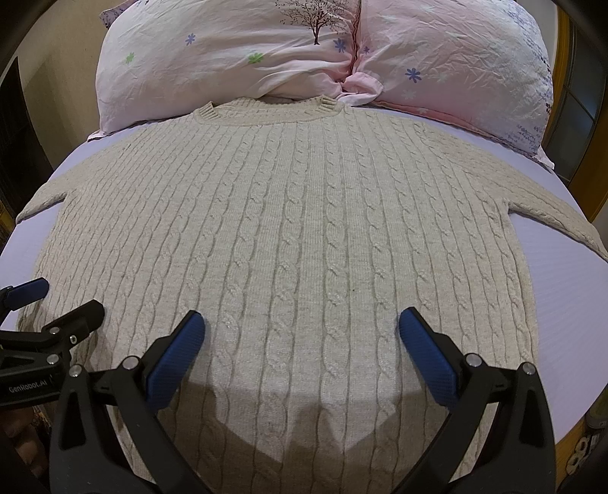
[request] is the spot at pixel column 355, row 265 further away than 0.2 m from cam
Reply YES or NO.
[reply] NO
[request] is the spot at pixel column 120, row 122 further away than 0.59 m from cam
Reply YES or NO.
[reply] NO
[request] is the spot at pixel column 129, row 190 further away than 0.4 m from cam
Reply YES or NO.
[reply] NO
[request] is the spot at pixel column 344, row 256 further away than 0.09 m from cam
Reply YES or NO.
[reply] YES
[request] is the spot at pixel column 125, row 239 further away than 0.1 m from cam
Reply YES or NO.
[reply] YES
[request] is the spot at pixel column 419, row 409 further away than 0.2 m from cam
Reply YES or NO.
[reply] NO
